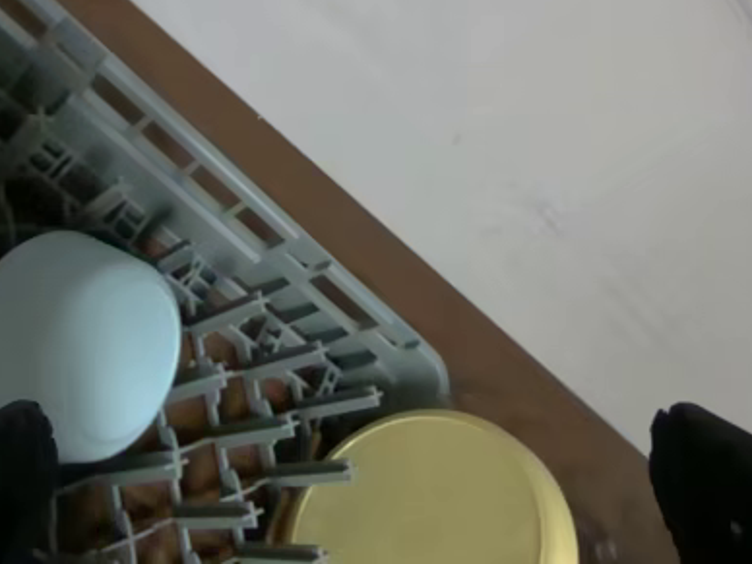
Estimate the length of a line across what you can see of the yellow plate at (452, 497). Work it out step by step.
Real span ≈ 15.5 cm
Opposite edges: (313, 487), (557, 487)
Span in the image = 557 − 313 = 244 px
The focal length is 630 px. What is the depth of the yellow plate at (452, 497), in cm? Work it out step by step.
Depth = focal length × real span / span in the image = 630 × 15.5 / 244 = 40.0 cm
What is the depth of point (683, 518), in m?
0.09
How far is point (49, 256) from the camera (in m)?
0.30
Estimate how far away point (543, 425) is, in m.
0.71
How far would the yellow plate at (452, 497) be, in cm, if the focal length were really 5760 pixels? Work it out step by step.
Depth = focal length × real span / span in the image = 5760 × 15.5 / 244 = 365.9 cm
